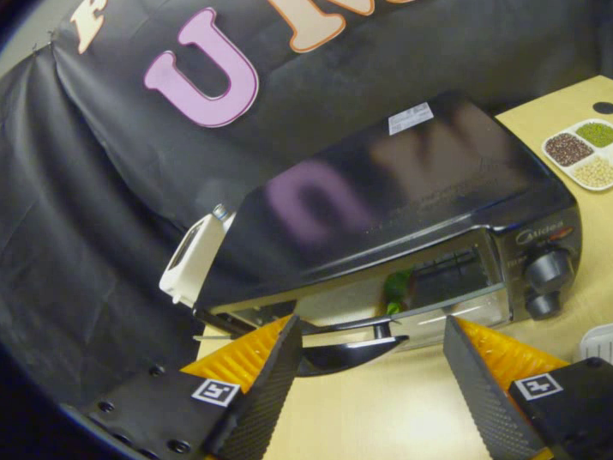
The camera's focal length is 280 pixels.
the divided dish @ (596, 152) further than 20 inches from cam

No.

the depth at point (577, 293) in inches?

Maybe 7.2 inches.

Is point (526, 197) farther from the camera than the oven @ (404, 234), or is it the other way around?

Looks like the oven @ (404, 234).

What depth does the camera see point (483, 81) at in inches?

I'd estimate 16.7 inches.

